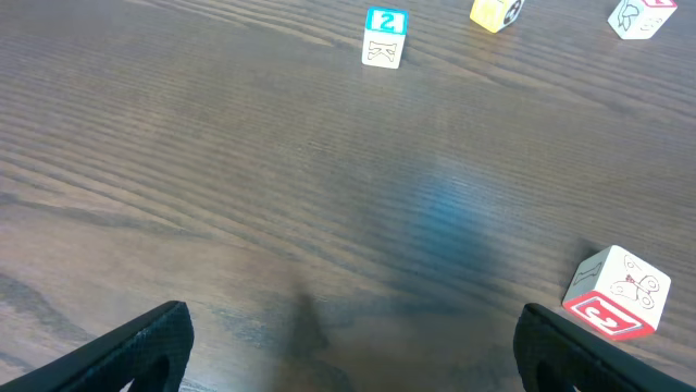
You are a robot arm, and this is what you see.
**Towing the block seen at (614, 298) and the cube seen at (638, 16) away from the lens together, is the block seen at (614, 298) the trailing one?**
yes

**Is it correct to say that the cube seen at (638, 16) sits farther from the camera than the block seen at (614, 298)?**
yes

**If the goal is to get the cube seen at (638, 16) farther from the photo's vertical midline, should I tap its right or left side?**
left

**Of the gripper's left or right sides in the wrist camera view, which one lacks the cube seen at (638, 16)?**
left

